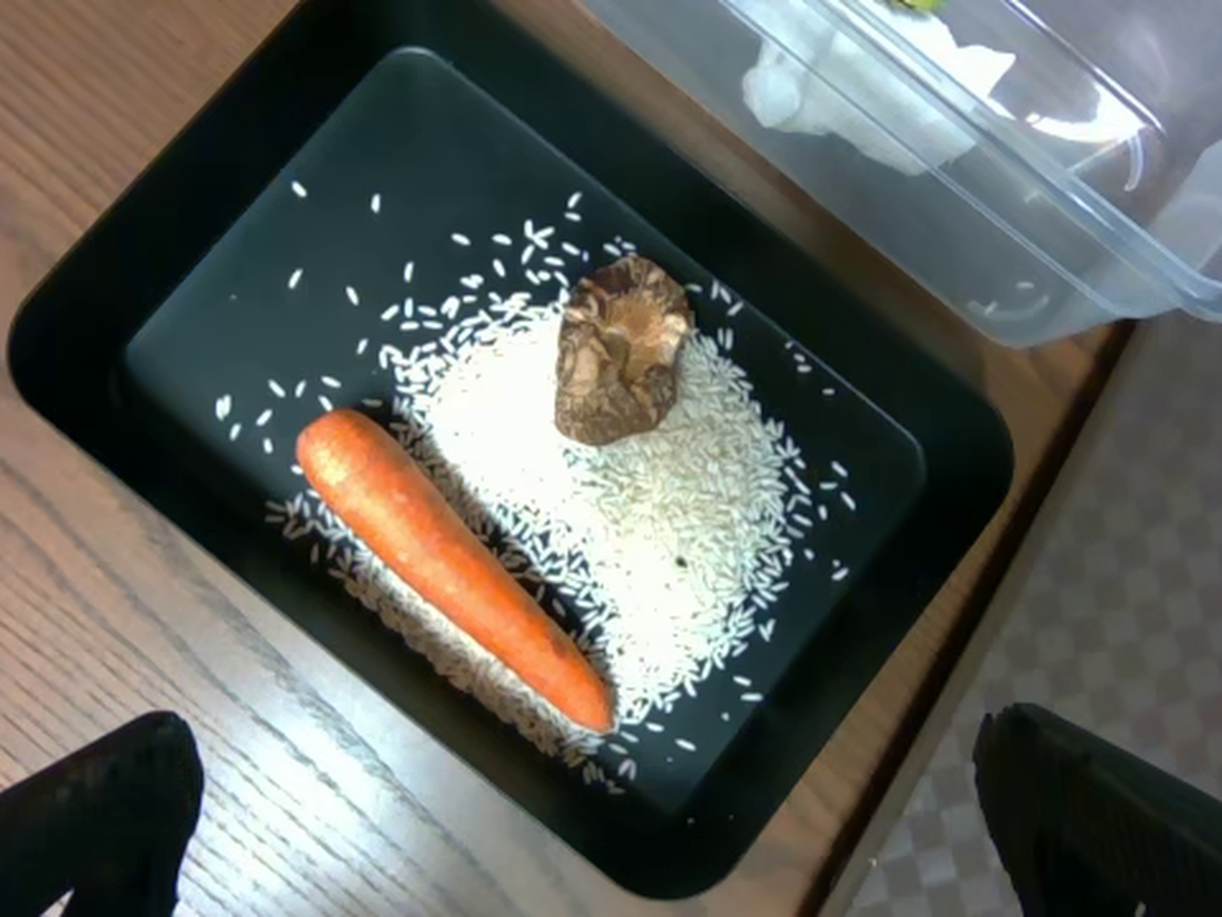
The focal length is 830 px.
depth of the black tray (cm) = 28
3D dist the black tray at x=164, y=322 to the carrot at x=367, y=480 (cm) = 10
